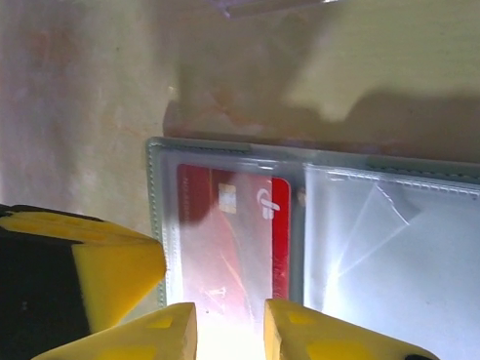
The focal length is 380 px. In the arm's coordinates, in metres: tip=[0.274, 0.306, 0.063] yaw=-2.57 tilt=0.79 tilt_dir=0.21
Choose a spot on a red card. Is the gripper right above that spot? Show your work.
Red card: pixel (234, 214)
Where the gripper would land: (317, 265)
Offset right in the image ≈ -0.034 m
Offset up in the image ≈ 0.011 m
Image right, in the arm's axes = (cos(yaw), sin(yaw)) = (cos(-2.57), sin(-2.57)) = (-0.841, -0.541)
Image up, in the arm's axes = (-sin(yaw), cos(yaw)) = (0.541, -0.841)
Move = offset right · image right + offset up · image up = -0.034 · (-0.841, -0.541) + 0.011 · (0.541, -0.841) = (0.035, 0.009) m
New position = tip + move = (0.274, 0.306) + (0.035, 0.009) = (0.309, 0.315) m
Length of the move = √(0.035² + 0.009²) = 0.036 m
Lined up (within 0.02 m)? 0.036 ≥ 0.02, so no
